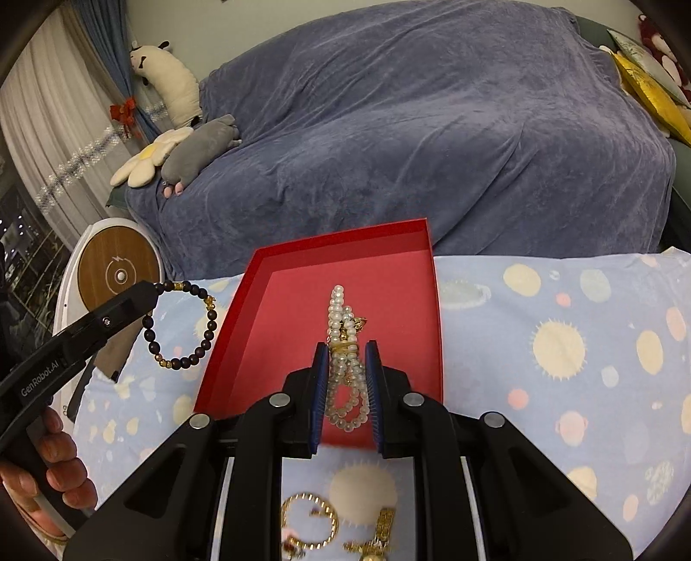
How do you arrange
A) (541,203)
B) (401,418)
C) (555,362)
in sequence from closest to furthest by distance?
(401,418)
(555,362)
(541,203)

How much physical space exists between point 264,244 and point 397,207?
49.2 centimetres

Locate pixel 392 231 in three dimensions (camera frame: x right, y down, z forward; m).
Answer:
(0.056, -0.059, 0.312)

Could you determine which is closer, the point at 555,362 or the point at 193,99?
the point at 555,362

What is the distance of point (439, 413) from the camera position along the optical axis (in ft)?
0.23

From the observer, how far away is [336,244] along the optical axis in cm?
34.1

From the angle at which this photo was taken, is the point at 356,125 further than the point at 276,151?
No

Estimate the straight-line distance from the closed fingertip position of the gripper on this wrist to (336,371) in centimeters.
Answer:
1.5

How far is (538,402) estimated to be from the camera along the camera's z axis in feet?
0.56

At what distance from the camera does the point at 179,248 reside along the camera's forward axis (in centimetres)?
103.5

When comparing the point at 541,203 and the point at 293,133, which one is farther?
the point at 293,133

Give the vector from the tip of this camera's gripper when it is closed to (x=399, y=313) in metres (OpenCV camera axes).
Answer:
(0.057, -0.001, 0.152)

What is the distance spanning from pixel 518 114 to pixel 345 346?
815 mm

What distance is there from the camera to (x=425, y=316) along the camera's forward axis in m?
0.27

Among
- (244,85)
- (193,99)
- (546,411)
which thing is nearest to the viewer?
(546,411)

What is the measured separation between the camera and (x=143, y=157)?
37.07 inches

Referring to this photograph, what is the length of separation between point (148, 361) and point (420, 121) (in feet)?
2.76

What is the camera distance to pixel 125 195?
2.966 feet

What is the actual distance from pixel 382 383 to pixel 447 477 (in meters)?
0.04

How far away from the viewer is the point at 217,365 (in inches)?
10.56

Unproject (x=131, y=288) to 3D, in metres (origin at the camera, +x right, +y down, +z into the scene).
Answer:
(-0.123, 0.005, 0.116)

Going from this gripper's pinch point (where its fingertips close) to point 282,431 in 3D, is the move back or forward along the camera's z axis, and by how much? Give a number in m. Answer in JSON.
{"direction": "back", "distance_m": 0.062}

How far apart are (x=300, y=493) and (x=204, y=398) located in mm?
141

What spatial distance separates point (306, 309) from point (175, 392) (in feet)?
0.76

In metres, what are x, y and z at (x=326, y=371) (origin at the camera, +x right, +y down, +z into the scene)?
(-0.008, 0.037, 0.102)

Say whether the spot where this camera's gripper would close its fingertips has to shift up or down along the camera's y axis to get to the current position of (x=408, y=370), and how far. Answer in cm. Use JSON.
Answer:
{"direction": "down", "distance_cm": 4.9}

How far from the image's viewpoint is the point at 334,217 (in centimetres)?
76.7
